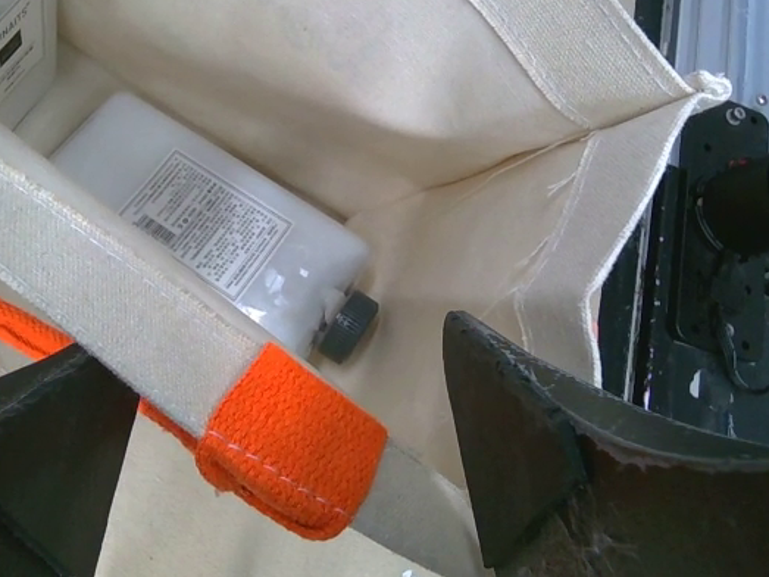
Prompt: In a straight line, how far is the white bottle at <278, 258> from the fingertips?
Response: about 4.8 inches

Prompt: Relative to the TCP, is the canvas bag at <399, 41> off to the right?
Response: yep

Prompt: distance from camera to the canvas bag?
Response: about 8.3 inches

